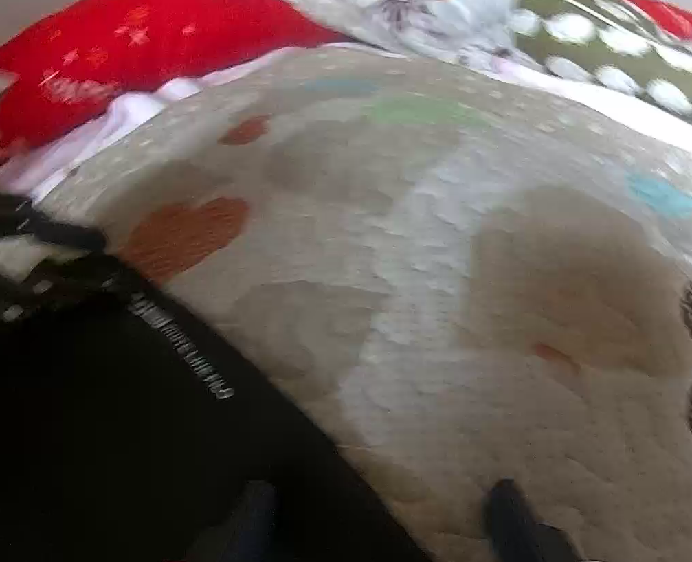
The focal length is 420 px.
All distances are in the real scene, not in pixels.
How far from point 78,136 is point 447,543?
29.24 inches

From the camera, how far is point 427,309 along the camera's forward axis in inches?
6.45

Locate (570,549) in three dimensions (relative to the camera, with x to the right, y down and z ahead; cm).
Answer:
(4.7, 5.3, 6.6)

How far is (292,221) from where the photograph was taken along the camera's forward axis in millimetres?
225

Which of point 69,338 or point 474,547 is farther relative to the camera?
point 69,338

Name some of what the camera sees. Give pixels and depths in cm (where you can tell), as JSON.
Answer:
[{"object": "bedspread", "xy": [508, 305], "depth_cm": 15.7}, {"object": "pants", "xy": [62, 443]}]

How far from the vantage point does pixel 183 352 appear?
16.5 cm

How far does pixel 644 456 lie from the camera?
3.93 inches

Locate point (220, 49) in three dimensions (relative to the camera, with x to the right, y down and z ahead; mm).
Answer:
(-187, -358, 550)

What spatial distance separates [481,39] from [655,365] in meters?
0.452

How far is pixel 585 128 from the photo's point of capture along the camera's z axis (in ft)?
0.860

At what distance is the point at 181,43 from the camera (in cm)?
53.6

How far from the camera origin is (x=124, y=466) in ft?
0.447

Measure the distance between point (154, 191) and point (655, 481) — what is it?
0.341 metres

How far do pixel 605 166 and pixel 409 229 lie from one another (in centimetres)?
14.0

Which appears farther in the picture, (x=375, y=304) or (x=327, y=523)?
(x=375, y=304)

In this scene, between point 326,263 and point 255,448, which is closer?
point 255,448

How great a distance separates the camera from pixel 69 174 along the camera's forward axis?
1.305 feet
